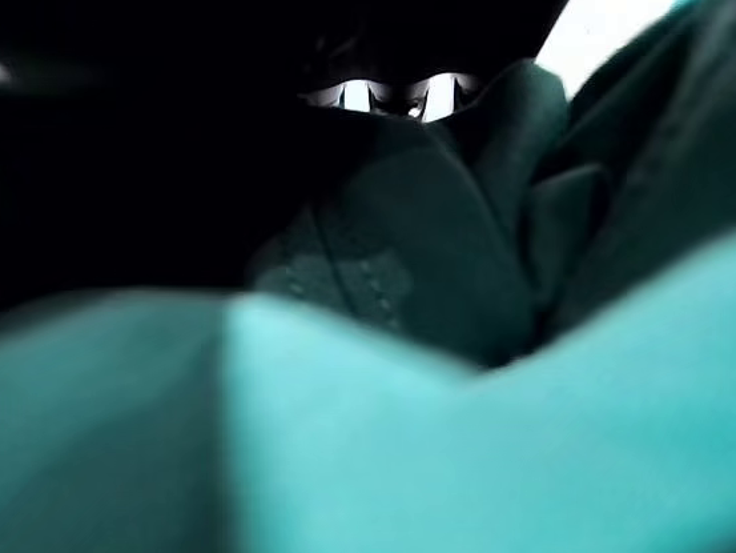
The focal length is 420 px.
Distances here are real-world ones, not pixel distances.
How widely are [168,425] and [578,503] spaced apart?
1.70 inches

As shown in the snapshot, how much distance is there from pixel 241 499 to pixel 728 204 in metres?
0.052

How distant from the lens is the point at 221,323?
1.69 inches

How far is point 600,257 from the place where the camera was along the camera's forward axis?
0.052 metres

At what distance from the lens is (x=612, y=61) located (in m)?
0.064

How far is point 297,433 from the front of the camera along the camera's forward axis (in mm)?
34

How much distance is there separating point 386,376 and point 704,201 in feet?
0.121

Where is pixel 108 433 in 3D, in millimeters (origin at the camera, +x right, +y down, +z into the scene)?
(-22, 13, 33)

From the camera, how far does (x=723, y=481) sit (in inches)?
2.18

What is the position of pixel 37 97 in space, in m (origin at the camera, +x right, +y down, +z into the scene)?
(-0.050, -0.027, 0.064)

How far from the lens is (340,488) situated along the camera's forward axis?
31 millimetres

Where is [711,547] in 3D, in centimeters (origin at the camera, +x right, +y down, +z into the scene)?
(4.3, 3.4, 5.1)

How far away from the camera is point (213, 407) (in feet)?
0.119

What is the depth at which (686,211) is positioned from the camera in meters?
0.045

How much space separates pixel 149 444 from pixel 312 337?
1.7 cm

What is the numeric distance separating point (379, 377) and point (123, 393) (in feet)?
0.076

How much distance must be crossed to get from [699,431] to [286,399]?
0.060 metres

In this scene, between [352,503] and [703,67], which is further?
[703,67]

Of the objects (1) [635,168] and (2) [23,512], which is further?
(1) [635,168]

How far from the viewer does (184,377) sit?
3.8cm

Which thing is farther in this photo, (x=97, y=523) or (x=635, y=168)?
(x=635, y=168)
